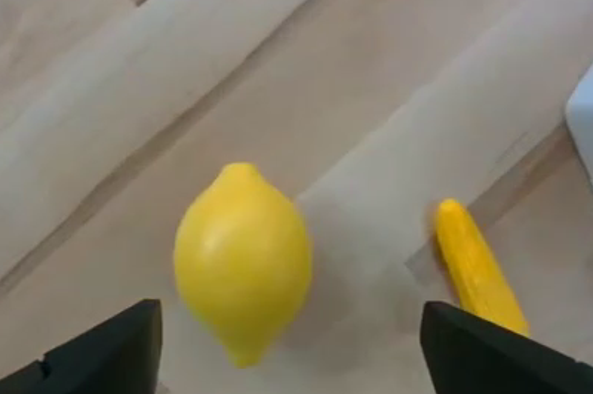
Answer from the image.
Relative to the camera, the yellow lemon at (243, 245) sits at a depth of 136 millimetres.
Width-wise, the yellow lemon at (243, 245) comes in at 46 millimetres.
